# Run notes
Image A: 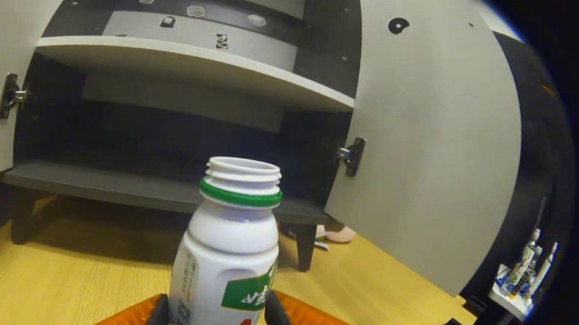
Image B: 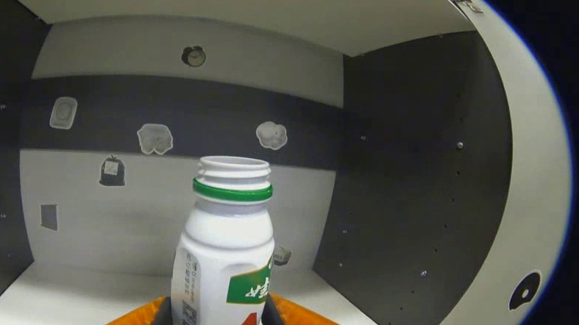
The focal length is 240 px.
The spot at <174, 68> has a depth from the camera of 25.5 centimeters.
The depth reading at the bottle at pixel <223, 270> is 8.5 centimeters.
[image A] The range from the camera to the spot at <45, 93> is 18.7 centimeters.
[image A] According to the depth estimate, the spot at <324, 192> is 37.8 centimeters from the camera.
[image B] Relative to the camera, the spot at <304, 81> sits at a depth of 34.8 centimeters.
